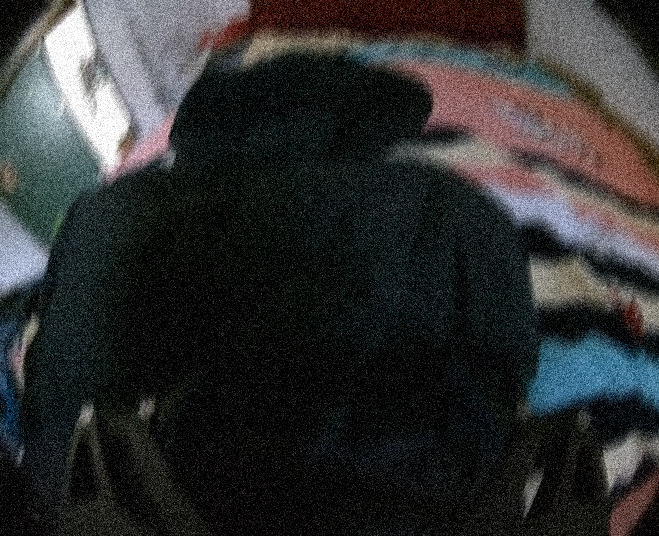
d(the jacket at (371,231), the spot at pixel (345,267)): 2.1 centimetres
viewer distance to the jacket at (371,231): 11.9 centimetres
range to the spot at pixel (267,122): 23.1 centimetres
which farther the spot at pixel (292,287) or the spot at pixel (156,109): the spot at pixel (156,109)
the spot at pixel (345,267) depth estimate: 11.8 centimetres
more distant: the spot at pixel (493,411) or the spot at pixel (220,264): the spot at pixel (220,264)
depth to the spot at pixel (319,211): 12.5 centimetres
